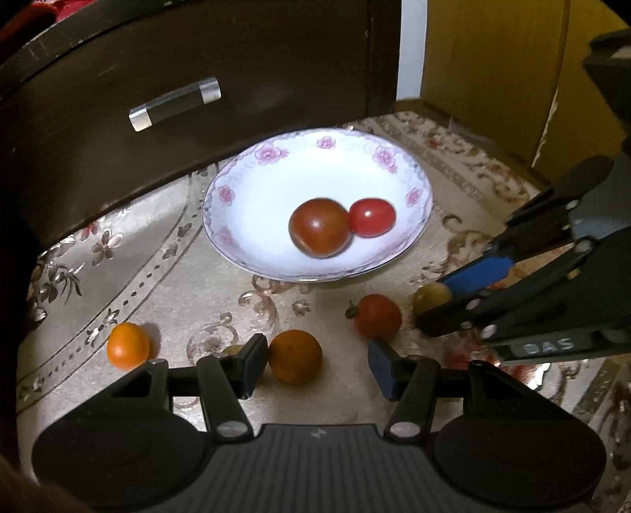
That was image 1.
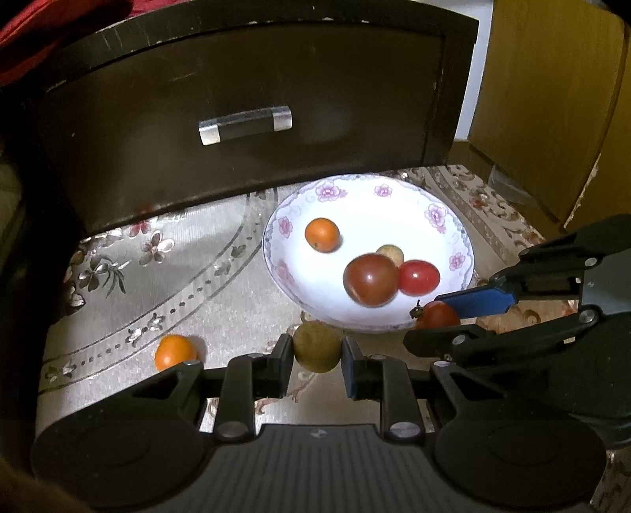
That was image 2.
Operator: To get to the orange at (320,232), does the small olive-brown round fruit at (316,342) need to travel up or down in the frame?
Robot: up
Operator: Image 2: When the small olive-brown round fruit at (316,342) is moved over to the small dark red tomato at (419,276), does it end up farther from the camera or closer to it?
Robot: farther
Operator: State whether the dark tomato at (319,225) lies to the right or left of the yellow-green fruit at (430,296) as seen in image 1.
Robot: left
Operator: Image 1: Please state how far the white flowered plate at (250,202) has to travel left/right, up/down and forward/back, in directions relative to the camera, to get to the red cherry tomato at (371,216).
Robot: right: 9.6cm; down: 2.3cm; back: 4.7cm
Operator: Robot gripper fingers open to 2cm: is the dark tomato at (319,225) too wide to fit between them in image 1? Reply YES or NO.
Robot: YES
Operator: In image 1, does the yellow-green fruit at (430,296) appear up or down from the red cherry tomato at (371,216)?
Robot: down
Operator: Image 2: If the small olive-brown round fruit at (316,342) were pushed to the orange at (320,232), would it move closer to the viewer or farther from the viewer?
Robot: farther
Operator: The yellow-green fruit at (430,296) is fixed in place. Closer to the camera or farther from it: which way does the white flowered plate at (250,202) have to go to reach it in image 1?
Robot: closer
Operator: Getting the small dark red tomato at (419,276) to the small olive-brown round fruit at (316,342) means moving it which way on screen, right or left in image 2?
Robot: left
